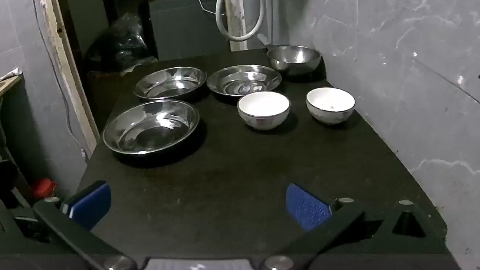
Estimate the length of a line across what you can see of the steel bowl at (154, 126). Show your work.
True span: about 16.6 cm
Opposite edges: (105, 144), (196, 110)
Span in the image = sqrt((196 - 105)^2 + (144 - 110)^2) = 97 px
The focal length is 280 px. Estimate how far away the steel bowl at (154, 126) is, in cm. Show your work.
Distance from the camera = focal length * true span / span in the image = 280 * 16.6 / 97 = 47.9 cm
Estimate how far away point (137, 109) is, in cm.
51.2
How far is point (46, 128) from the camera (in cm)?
119.4
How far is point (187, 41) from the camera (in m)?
1.42
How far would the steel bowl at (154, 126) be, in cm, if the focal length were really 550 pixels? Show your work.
Distance from the camera = focal length * true span / span in the image = 550 * 16.6 / 97 = 94.1 cm
